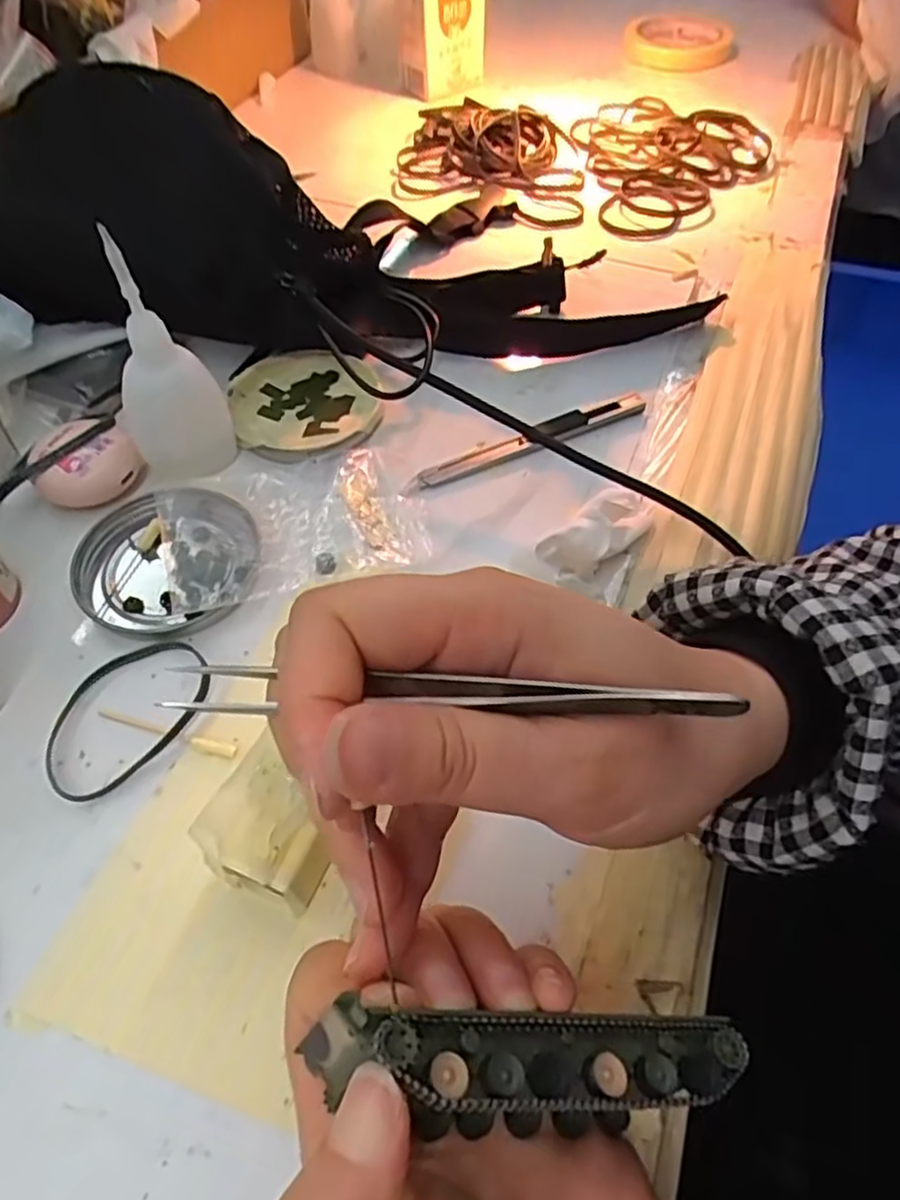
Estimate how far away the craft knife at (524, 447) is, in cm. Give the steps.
Edge pixels: (408, 484), (643, 399)
Physical span across the line of sight ~ 12.7 cm
Span in pixels = sqrt((643 - 408)**2 + (484 - 399)**2) = 250 px
Focal length ~ 710 px
Depth = focal length * physical span / span in pixels = 710 * 12.7 / 250 = 36.1 cm
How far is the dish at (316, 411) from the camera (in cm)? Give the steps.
Edge pixels: (228, 405), (385, 405)
Physical span across the line of sight ~ 8.3 cm
Span in pixels = 385 - 228 = 157 px
Depth = focal length * physical span / span in pixels = 710 * 8.3 / 157 = 37.5 cm
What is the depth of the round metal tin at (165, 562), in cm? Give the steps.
Edge pixels: (71, 562), (261, 562)
Physical span across the line of sight ~ 8.5 cm
Span in pixels = 261 - 71 = 190 px
Depth = focal length * physical span / span in pixels = 710 * 8.5 / 190 = 31.8 cm
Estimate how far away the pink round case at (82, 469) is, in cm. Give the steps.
Edge pixels: (29, 461), (144, 461)
Physical span across the line of sight ~ 5.5 cm
Span in pixels = 144 - 29 = 115 px
Depth = focal length * physical span / span in pixels = 710 * 5.5 / 115 = 34.0 cm
